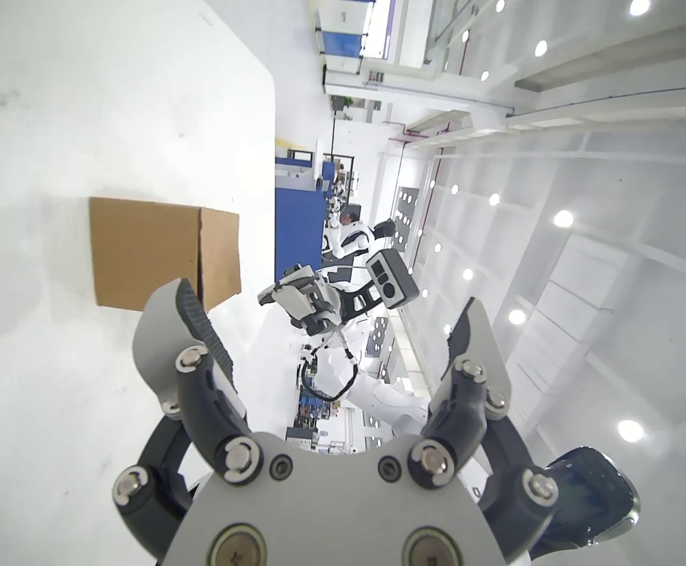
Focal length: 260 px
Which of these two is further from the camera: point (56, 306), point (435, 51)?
point (435, 51)
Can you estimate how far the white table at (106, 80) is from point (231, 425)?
0.25 metres
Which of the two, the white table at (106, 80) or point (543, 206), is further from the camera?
point (543, 206)
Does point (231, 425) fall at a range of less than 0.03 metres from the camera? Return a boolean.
false
